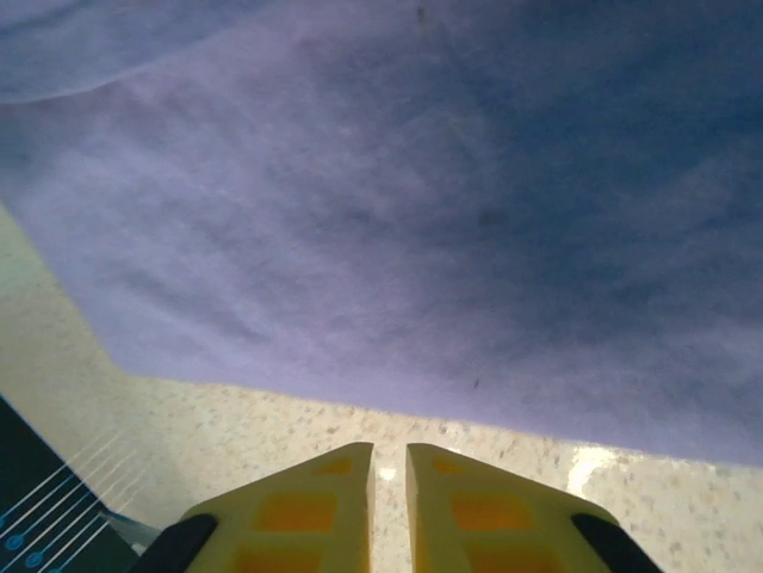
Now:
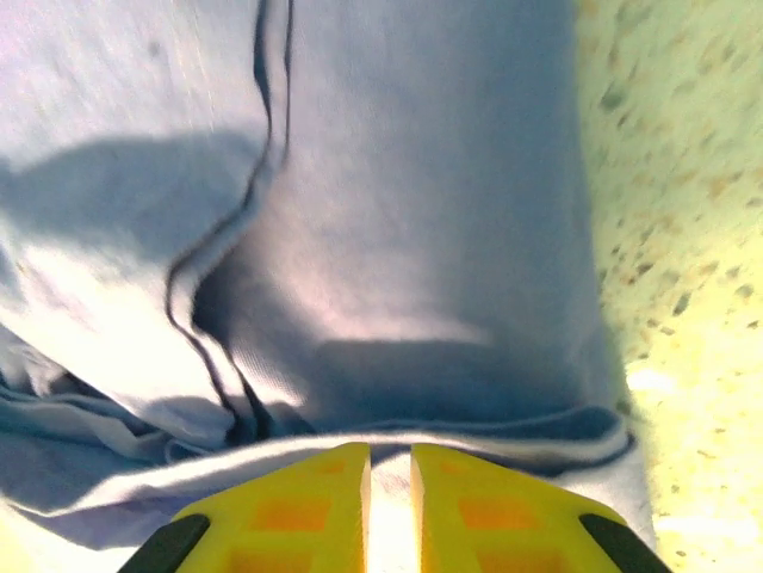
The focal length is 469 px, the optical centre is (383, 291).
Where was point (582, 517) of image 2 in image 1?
on the gripper
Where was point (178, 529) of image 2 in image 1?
on the gripper
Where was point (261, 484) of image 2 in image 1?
on the gripper
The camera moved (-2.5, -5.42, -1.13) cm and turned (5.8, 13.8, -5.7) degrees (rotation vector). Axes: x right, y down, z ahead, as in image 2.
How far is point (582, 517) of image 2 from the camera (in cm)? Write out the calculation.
Same point in image 1: it moves with the camera, so can't triangulate
Depth by eye ≈ 6.1 cm
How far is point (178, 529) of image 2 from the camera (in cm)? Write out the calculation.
Same point in image 1: it moves with the camera, so can't triangulate
Depth by eye ≈ 6.0 cm
